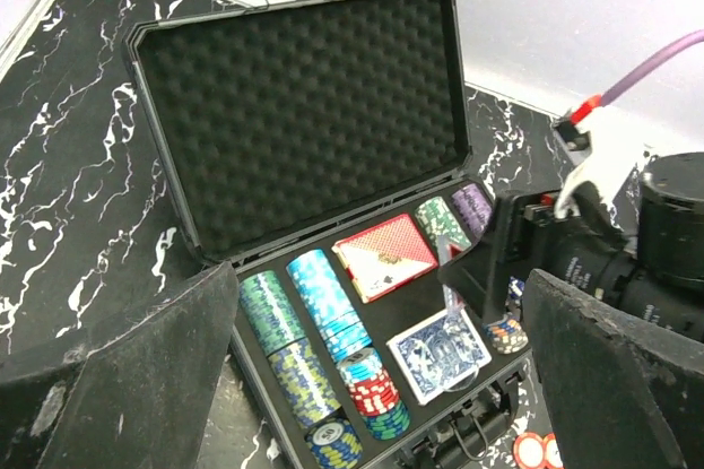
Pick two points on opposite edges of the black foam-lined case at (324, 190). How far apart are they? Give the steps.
True size: about 40.6 cm
Edge pixels: (286, 2), (379, 458)
Size in the image = sqrt((379 - 286)^2 + (458 - 2)^2) = 465 px
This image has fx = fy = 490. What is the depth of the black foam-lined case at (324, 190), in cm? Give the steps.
Depth = focal length * true size / size in the image = 490 * 40.6 / 465 = 42.8 cm
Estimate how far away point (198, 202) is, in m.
0.433
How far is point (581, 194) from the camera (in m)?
0.321
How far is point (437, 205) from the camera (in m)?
0.531
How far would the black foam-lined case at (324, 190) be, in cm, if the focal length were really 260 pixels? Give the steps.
Depth = focal length * true size / size in the image = 260 * 40.6 / 465 = 22.7 cm
